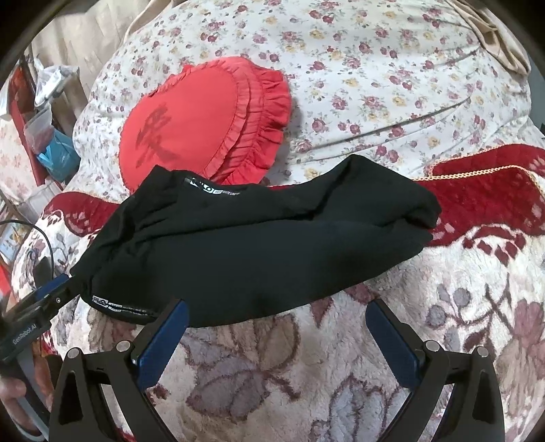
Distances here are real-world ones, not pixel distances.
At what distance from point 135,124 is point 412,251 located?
1.742ft

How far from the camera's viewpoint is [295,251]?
0.189 m

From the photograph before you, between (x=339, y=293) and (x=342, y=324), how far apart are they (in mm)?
28

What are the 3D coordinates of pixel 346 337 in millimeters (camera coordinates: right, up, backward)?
(62, -82, -157)

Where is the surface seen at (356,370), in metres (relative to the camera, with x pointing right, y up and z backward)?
(0.068, -0.107, -0.138)

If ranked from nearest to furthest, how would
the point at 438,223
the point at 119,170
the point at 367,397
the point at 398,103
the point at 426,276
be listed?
the point at 367,397
the point at 426,276
the point at 438,223
the point at 398,103
the point at 119,170

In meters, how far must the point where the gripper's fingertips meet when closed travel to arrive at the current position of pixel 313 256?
0.066

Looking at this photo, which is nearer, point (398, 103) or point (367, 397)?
point (367, 397)

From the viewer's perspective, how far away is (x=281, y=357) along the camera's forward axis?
15.8 cm

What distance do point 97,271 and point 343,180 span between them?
0.373m

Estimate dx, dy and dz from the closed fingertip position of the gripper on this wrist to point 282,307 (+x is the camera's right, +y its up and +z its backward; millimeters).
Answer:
(6, -23, -49)

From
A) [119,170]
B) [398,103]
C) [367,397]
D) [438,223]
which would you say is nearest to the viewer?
[367,397]

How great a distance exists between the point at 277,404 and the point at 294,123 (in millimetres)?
413

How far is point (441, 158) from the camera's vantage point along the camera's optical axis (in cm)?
29.2

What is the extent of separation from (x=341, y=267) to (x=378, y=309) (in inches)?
3.18

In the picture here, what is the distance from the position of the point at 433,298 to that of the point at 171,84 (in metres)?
0.524

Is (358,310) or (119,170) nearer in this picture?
(358,310)

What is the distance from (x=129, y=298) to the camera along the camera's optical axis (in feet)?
0.724

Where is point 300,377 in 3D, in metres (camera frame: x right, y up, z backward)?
(0.021, -0.112, -0.144)

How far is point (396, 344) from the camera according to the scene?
0.071 m

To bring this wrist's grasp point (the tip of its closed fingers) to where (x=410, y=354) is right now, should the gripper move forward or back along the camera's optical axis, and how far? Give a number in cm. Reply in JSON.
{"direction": "back", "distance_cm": 7.0}

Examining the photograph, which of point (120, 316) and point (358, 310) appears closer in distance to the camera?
point (358, 310)

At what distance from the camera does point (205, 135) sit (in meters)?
0.297

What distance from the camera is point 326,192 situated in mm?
204

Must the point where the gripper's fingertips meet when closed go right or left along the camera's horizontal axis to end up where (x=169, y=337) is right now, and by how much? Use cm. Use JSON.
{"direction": "left", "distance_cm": 5.0}

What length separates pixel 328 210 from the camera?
0.660 feet

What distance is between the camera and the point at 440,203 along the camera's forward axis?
22.6 cm
